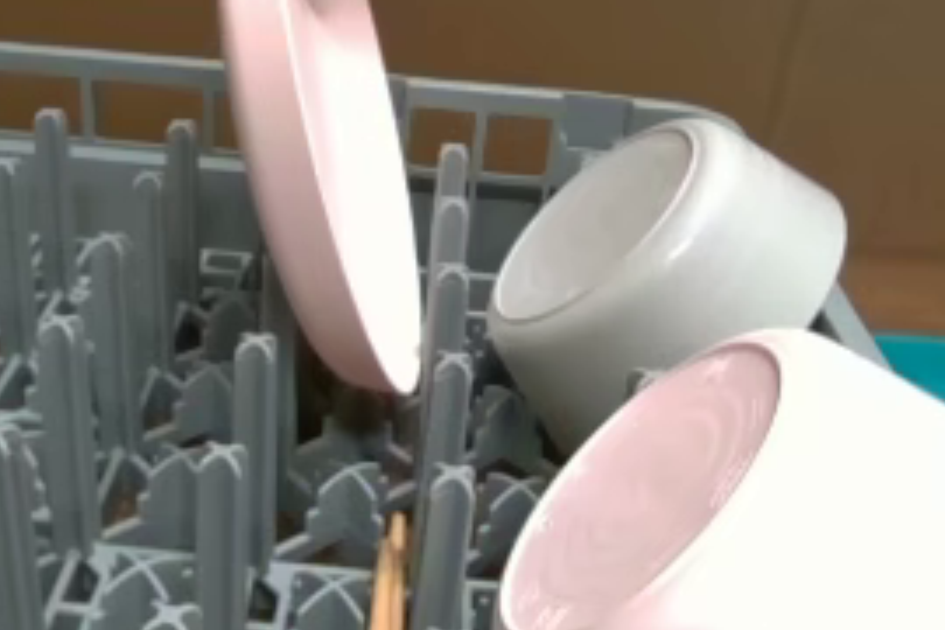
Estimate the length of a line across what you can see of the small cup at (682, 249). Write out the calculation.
Actual size ≈ 10.6 cm
Endpoints: (497, 348), (809, 182)
Size in pixels = √((809 - 497)² + (348 - 182)²) = 353 px
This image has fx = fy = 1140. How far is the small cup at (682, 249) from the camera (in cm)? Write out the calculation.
Depth = focal length × actual size / size in pixels = 1140 × 10.6 / 353 = 34.2 cm
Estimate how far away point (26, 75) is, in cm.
50.2
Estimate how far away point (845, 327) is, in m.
0.311
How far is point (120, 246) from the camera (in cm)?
36.2
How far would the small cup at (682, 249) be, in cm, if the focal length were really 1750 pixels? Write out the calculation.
Depth = focal length × actual size / size in pixels = 1750 × 10.6 / 353 = 52.5 cm
